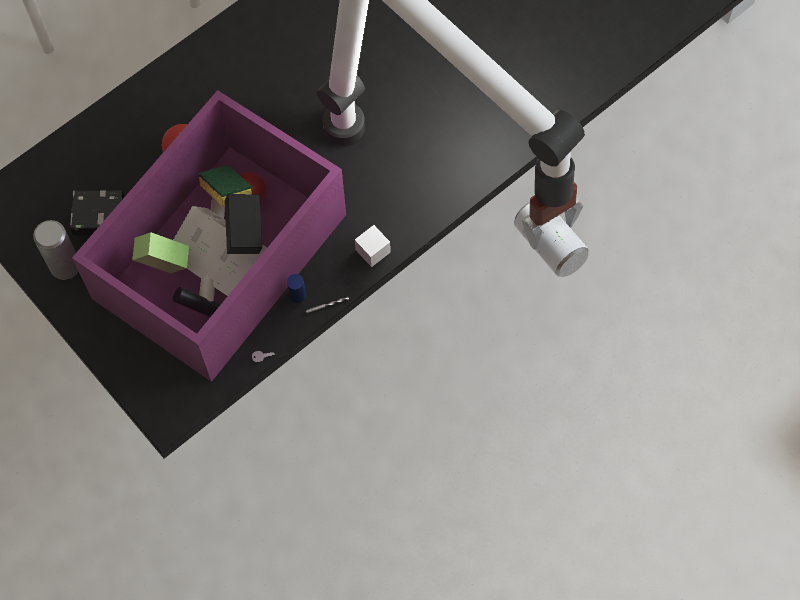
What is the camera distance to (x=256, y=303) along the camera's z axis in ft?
8.660

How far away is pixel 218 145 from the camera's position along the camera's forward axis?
9.148ft

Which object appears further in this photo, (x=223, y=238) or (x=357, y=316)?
(x=357, y=316)

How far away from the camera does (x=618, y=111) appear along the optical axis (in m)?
3.859

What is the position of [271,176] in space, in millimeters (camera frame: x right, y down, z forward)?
(-226, -218, 2812)

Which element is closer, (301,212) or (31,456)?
(301,212)

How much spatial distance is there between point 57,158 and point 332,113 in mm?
500

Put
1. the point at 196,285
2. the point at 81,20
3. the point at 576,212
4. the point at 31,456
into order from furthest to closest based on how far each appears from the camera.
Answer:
the point at 81,20, the point at 31,456, the point at 196,285, the point at 576,212

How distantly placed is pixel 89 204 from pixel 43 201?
0.095 meters

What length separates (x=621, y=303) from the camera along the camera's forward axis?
144.23 inches

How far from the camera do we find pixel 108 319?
8.902ft

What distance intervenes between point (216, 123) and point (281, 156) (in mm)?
127

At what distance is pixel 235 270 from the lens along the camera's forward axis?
2660 mm

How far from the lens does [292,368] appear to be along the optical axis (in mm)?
3613

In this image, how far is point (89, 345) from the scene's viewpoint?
2695mm

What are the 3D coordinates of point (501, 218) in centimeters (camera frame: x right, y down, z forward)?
(23.9, -19.2, 375.2)

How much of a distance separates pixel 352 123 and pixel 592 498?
1.125 meters

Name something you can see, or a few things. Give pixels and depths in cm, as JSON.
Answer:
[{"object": "block", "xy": [160, 253], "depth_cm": 261.6}, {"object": "cylinder", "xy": [296, 288], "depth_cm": 266.6}]
